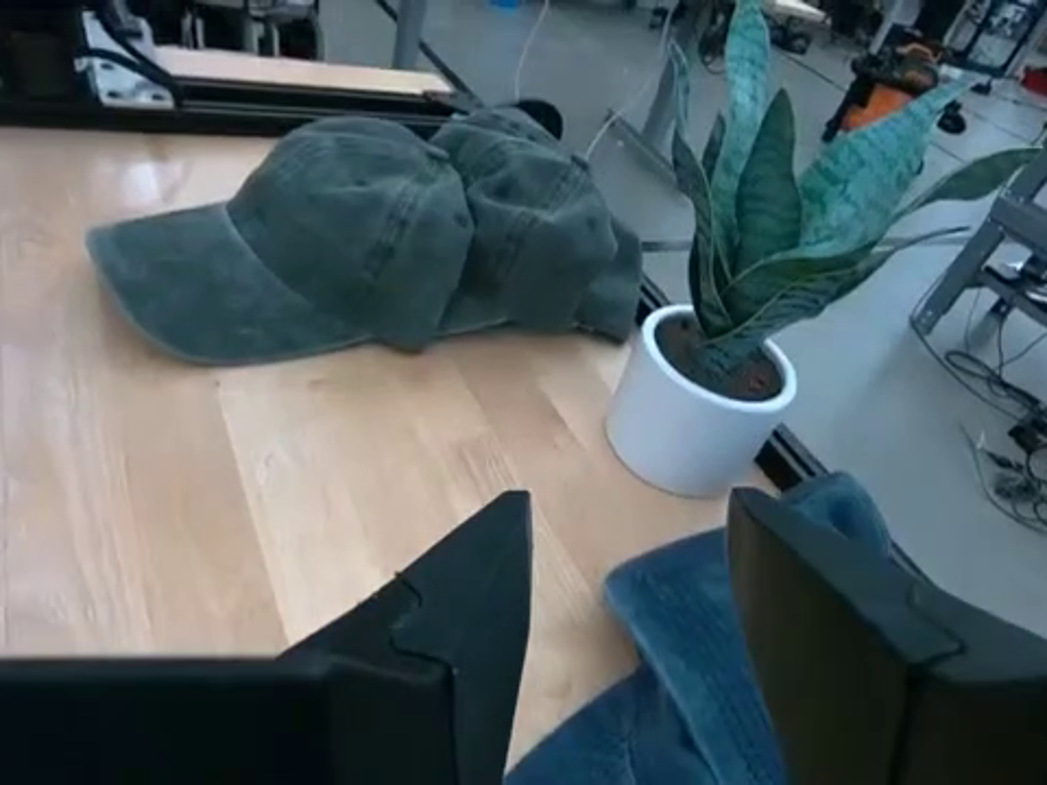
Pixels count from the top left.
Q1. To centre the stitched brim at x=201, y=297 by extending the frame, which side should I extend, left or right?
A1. Left.

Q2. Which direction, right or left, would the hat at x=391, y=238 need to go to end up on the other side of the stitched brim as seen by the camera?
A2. Left.

